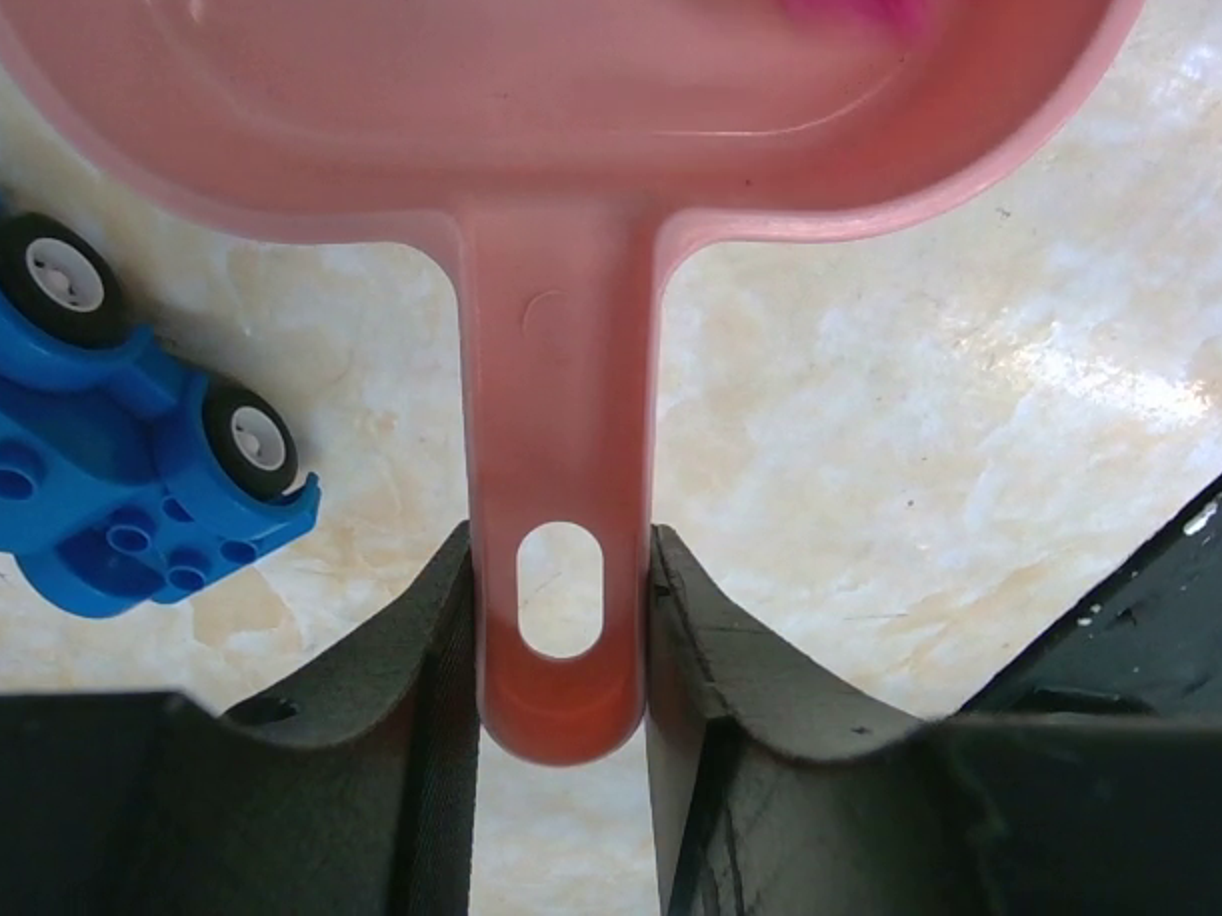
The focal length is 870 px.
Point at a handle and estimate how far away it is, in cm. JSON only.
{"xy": [557, 281], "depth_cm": 11.6}
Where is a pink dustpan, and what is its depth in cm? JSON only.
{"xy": [557, 117], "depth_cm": 13.2}
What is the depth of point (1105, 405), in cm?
20.9
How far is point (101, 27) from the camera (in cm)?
11.3
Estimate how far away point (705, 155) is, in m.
0.128
